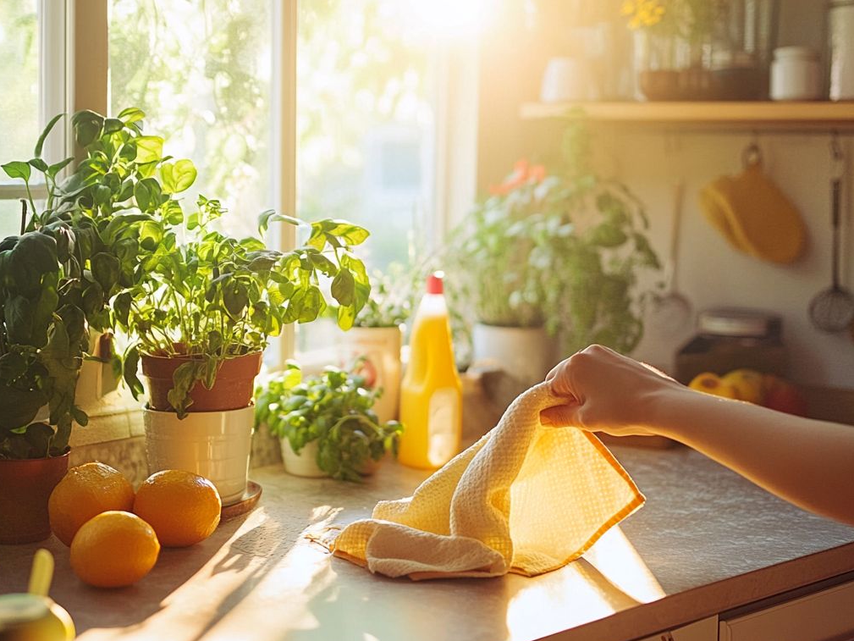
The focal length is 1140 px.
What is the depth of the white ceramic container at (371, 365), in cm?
186.3
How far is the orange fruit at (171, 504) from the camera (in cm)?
129.4
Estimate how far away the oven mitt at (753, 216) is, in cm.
218.2
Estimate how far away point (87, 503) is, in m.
1.271
